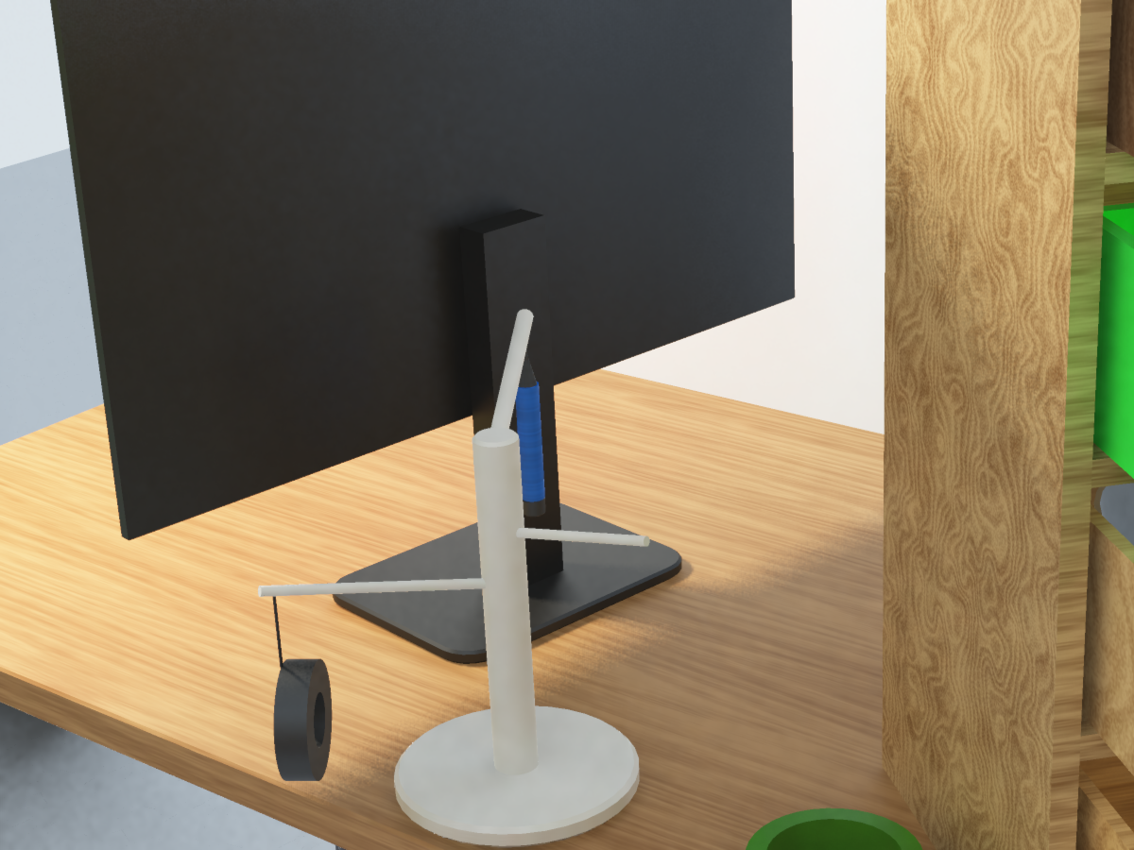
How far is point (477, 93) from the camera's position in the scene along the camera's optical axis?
1.508 m

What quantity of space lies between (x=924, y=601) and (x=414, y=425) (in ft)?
1.400

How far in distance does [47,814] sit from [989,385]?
2.073 m

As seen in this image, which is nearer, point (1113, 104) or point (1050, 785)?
point (1113, 104)

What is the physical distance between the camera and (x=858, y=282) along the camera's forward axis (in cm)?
184.6

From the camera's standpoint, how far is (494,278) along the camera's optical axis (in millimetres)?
1524

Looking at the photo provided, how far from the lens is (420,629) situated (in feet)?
5.131

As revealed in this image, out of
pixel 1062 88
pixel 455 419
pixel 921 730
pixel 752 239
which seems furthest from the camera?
pixel 752 239

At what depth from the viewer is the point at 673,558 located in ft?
5.416

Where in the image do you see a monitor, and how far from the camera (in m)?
(407, 239), 1.498 m

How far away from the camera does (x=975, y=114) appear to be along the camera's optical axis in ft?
3.593

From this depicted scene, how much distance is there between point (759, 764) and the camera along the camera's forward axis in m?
1.392

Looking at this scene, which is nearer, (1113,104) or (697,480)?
(1113,104)

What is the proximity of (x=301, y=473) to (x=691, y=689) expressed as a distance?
295 millimetres

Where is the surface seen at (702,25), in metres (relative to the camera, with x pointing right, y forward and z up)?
(0.099, 1.635, 0.291)

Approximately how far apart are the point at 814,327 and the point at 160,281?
68.8 cm

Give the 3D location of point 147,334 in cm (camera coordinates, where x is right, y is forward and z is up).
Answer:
(-25.7, 137.8, 5.5)

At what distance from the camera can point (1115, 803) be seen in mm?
1300
